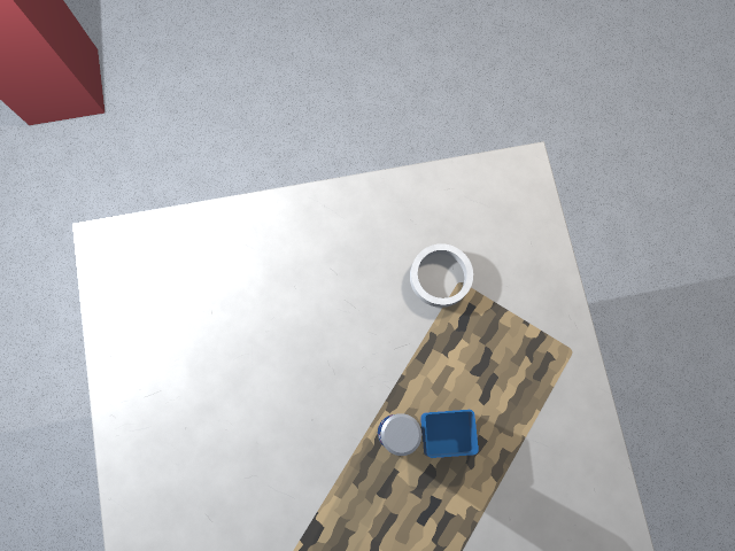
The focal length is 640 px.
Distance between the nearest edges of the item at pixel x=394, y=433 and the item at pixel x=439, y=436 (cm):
1.3
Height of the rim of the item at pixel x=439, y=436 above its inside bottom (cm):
3.9
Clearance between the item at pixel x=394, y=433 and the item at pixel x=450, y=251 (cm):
17.4
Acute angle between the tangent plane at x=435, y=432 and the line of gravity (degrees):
90
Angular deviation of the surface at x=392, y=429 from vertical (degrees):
89
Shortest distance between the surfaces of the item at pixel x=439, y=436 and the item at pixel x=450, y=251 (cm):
15.8
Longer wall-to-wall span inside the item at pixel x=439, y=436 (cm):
6.9
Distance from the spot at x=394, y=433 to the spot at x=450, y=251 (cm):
30.8
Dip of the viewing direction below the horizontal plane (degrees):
77
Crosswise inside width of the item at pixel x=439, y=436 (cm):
5.8
